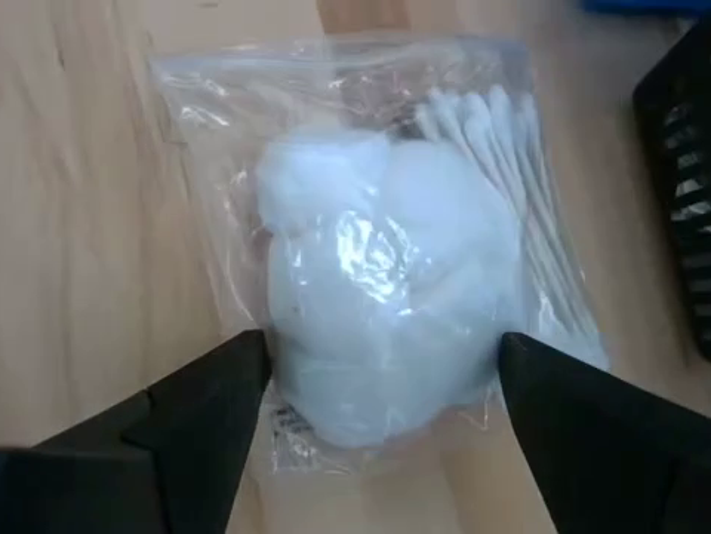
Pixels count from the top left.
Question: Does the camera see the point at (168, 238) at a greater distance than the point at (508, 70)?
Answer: no

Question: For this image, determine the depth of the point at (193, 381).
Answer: 7.7 centimeters

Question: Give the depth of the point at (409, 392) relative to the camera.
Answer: 9.7 centimeters

